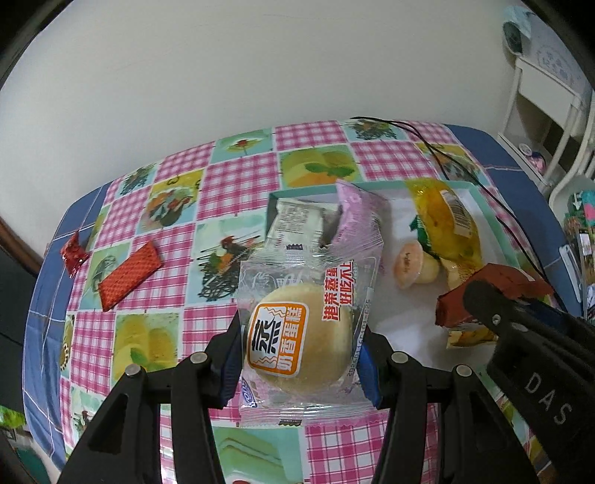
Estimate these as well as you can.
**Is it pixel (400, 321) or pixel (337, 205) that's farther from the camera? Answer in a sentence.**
Ranking pixel (400, 321) and pixel (337, 205) by depth, the farther comes out as pixel (337, 205).

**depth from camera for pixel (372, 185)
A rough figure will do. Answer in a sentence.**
Pixel (372, 185) has a depth from the camera of 261 millimetres.

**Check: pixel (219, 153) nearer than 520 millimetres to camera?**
Yep.

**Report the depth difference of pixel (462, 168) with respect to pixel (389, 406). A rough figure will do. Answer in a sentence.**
The distance from the camera to pixel (462, 168) minus the distance to pixel (389, 406) comes out to 215 millimetres.

